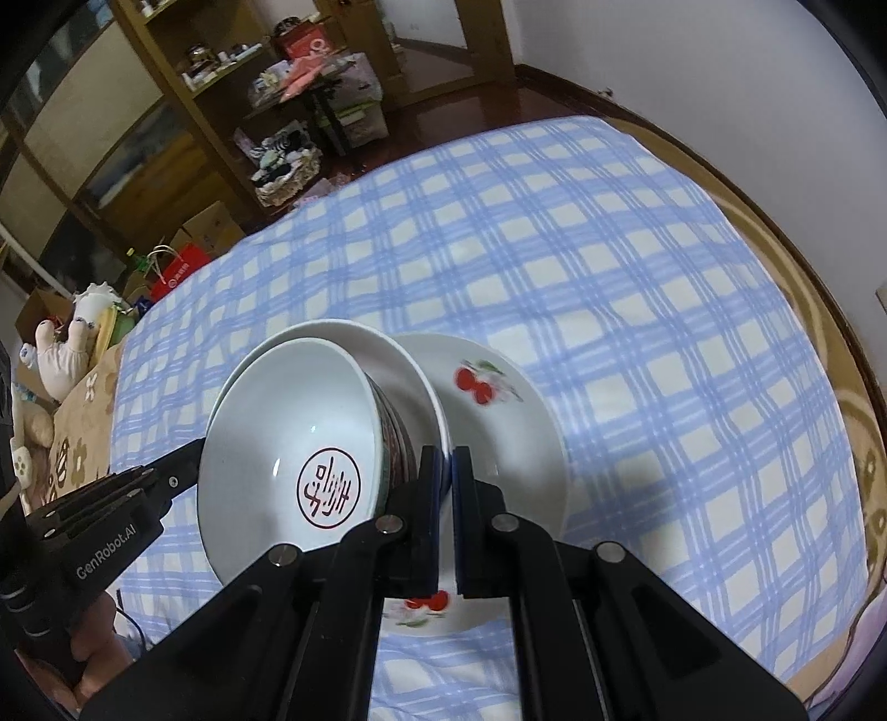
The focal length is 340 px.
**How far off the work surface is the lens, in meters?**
0.216 m

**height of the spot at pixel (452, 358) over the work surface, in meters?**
0.028 m

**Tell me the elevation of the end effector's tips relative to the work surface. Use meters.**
0.088 m

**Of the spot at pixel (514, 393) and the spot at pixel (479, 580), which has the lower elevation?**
The spot at pixel (514, 393)

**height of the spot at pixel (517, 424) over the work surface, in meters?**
0.020 m

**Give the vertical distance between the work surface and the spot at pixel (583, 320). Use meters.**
0.000 m

